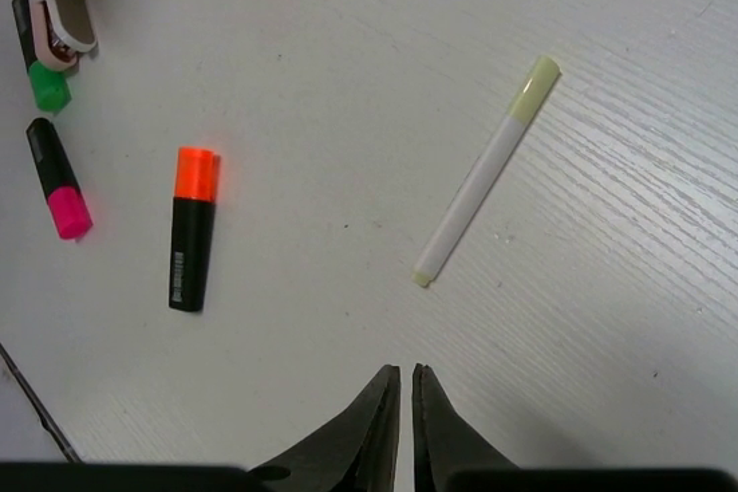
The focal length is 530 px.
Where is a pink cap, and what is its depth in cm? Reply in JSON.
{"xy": [70, 212], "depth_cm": 39.2}
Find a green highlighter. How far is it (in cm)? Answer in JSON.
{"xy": [48, 85], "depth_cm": 40.2}
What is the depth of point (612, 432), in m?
0.237
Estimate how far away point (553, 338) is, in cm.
24.8
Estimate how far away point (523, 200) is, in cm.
25.3
